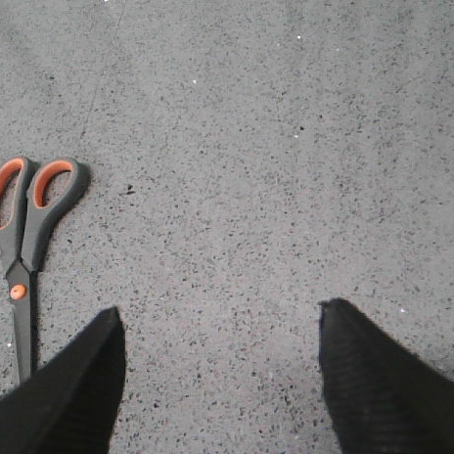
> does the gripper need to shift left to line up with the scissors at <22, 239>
Yes
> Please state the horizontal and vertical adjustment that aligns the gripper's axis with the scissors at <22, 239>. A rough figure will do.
0.14 m to the left, 0.07 m down
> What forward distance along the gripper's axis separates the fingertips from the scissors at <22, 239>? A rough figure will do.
0.21 m
